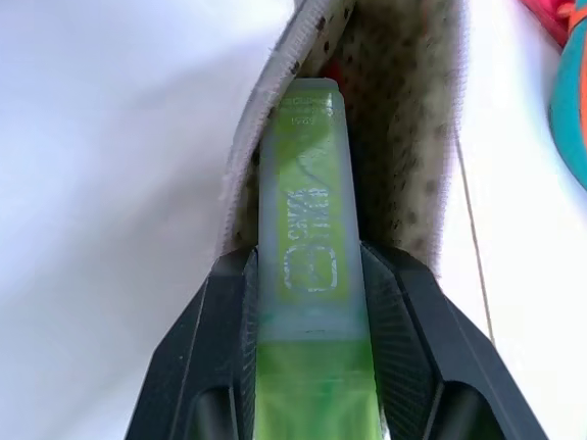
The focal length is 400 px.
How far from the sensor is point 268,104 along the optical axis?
0.09m

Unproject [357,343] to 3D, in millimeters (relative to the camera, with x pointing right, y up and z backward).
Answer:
(13, -26, -83)

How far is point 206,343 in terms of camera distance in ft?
0.21

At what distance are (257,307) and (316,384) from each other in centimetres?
2.0

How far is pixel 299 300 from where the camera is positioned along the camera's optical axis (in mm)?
85

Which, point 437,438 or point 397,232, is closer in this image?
point 437,438

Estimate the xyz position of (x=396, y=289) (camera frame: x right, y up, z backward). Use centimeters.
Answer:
(1.9, -1.2, -7.2)

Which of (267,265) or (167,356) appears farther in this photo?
(267,265)

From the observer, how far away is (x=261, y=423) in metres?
0.08

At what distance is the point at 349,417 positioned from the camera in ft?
0.27

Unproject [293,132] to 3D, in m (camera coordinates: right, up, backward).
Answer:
(0.000, 0.022, -0.102)

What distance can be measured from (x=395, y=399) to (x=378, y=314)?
16 millimetres

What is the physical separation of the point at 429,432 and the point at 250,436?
31mm

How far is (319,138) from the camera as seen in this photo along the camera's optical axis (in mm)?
101

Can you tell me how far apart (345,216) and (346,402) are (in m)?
0.04

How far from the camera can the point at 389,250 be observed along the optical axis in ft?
0.29

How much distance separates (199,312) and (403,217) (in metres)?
0.06

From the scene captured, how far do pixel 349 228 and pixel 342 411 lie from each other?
0.04 metres

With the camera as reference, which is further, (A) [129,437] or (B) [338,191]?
(B) [338,191]

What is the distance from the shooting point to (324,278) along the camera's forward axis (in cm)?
8.7

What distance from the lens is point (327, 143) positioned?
0.10 metres
